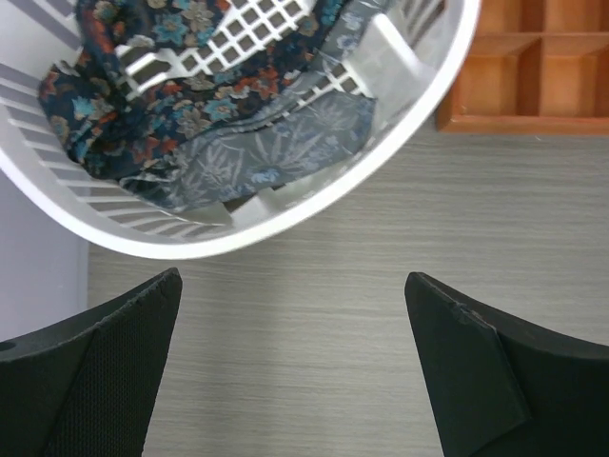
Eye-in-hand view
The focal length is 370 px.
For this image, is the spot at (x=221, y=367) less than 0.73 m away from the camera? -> yes
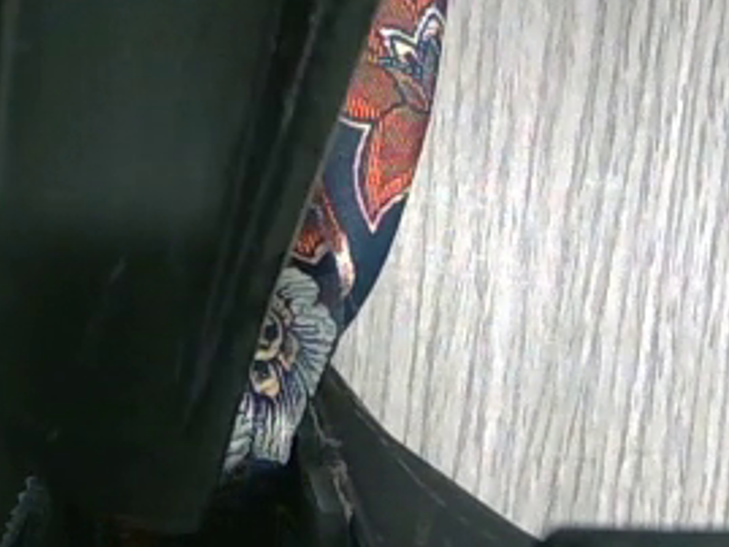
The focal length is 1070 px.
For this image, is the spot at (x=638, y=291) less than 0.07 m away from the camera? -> no
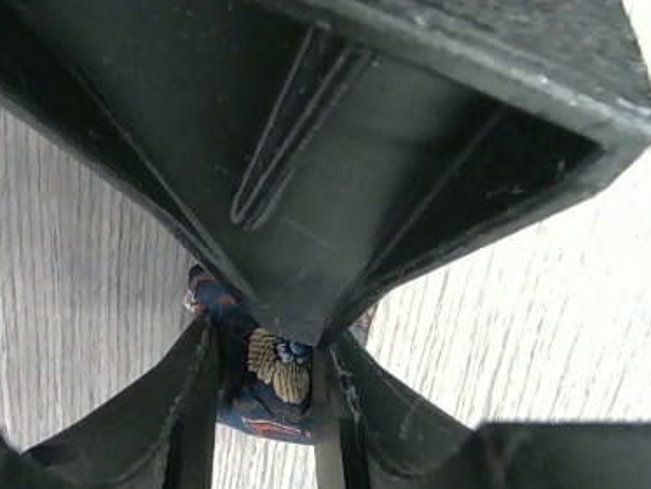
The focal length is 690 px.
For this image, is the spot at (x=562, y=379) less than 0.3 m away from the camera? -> yes
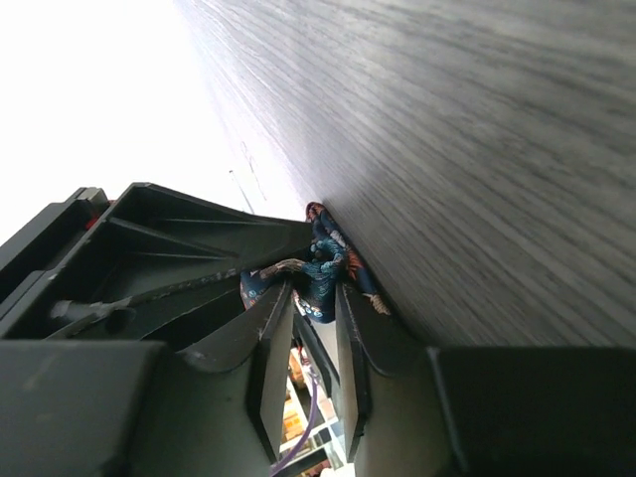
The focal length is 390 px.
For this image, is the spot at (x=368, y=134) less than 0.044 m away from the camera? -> no
